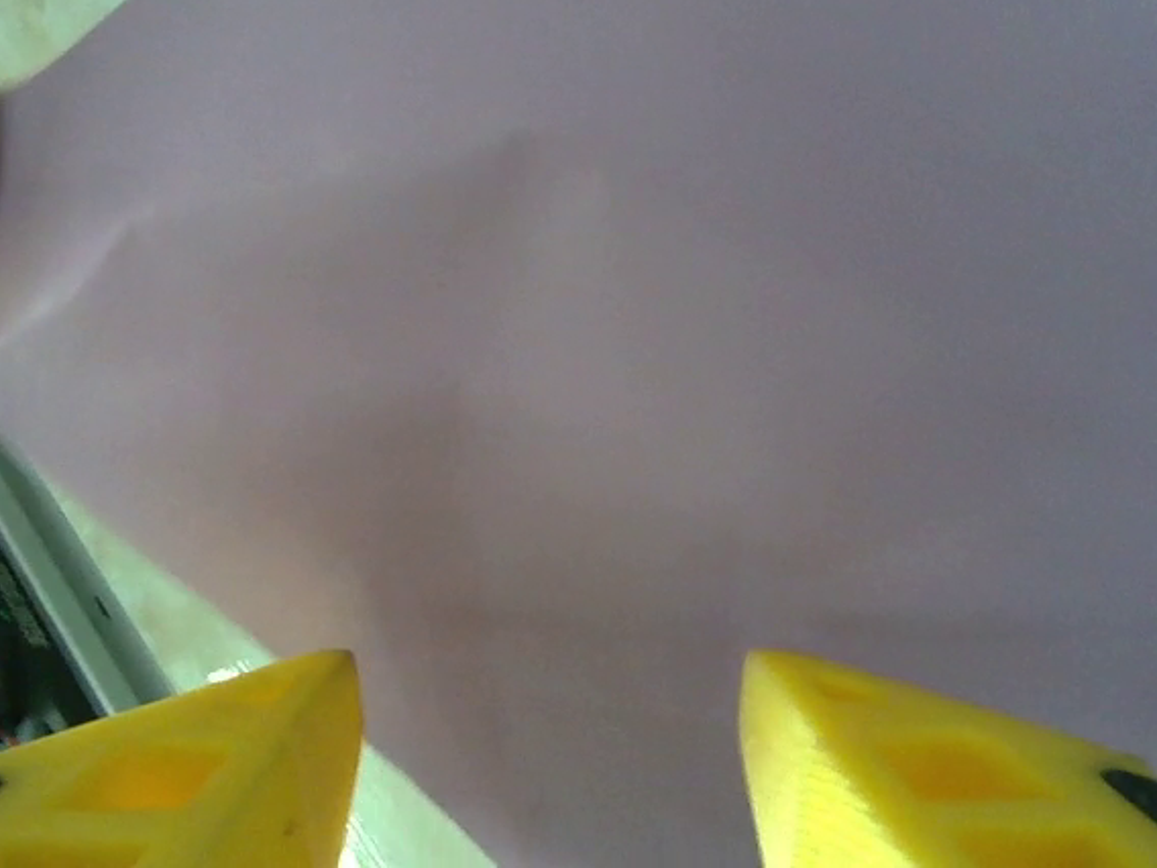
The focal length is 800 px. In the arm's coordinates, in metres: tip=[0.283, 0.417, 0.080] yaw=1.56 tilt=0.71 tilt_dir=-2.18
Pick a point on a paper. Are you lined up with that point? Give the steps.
Paper: at (801, 190)
Where the gripper would land if it went straight down: (755, 556)
Error right in the image ~ 0.006 m
Error up in the image ~ 0.065 m
Image right, in the arm's axes = (cos(yaw), sin(yaw)) = (cos(1.56), sin(1.56)) = (0.011, 1.000)
Image up, in the arm's axes = (-sin(yaw), cos(yaw)) = (-1.000, 0.011)
Move = error right * image right + error up * image up = 0.006 * (0.011, 1.000) + 0.065 * (-1.000, 0.011) = (-0.065, 0.007) m
New position = tip + move = (0.283, 0.417) + (-0.065, 0.007) = (0.218, 0.424) m
Length of the move = sqrt((-0.065)**2 + 0.007**2) = 0.065 m
Lined up (within 0.02 m)? 0.065 >= 0.02, so no
